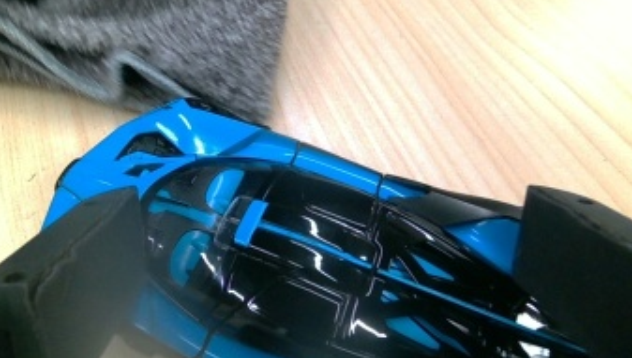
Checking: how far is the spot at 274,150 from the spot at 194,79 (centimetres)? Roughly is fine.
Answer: The distance from the spot at 274,150 to the spot at 194,79 is 4 cm.
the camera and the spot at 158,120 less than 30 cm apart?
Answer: yes
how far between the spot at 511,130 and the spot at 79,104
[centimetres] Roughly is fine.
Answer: The actual distance between the spot at 511,130 and the spot at 79,104 is close to 16 cm.
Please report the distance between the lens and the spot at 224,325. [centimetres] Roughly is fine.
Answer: In camera coordinates, the spot at 224,325 has a depth of 9 cm.
